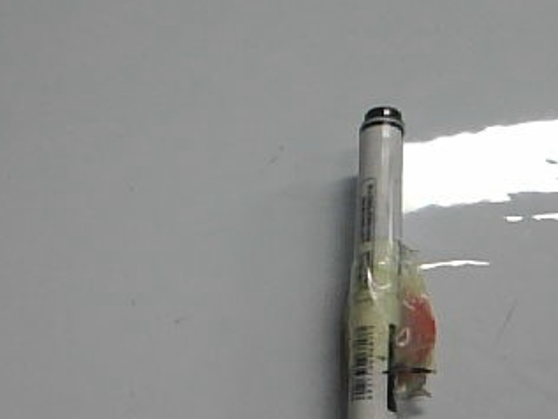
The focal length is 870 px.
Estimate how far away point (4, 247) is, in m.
0.320
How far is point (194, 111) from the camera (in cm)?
33.5
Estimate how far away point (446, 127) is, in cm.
32.2
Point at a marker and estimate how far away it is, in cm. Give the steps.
Pixel: (374, 279)
Opposite edges: (347, 311), (398, 312)
Size in pixels = √((398 − 347)² + (312 − 311)²) = 51 px
Physical size ≈ 1.6 cm
Distance = focal length × physical size / size in pixels = 870 × 1.6 / 51 = 27.3 cm
